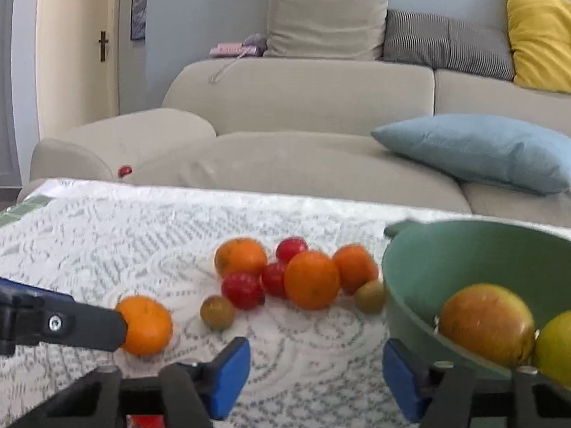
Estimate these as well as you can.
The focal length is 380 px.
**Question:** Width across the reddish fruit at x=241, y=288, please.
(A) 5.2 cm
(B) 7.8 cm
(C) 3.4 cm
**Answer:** C

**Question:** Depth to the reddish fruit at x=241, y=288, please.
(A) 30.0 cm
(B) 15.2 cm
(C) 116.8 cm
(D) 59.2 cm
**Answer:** A

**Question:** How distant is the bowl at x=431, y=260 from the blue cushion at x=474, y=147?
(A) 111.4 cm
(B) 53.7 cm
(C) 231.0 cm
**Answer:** B

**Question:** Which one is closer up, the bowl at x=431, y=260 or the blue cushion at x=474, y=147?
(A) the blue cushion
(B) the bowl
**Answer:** B

